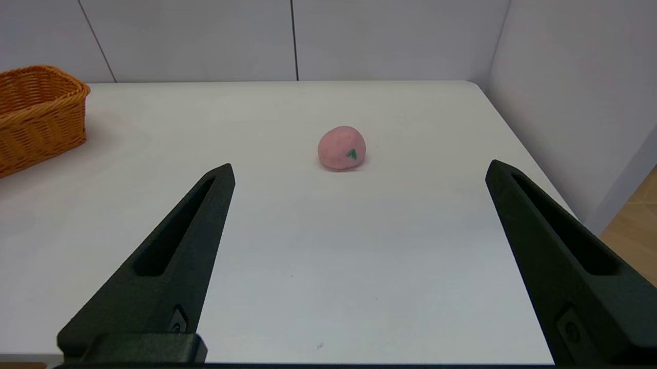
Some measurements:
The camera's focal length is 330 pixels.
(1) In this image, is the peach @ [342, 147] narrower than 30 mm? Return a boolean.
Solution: false
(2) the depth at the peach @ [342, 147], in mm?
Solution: around 409 mm
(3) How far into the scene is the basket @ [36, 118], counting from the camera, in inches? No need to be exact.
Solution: around 17 in
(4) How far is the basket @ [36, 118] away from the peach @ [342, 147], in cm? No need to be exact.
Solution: around 40 cm
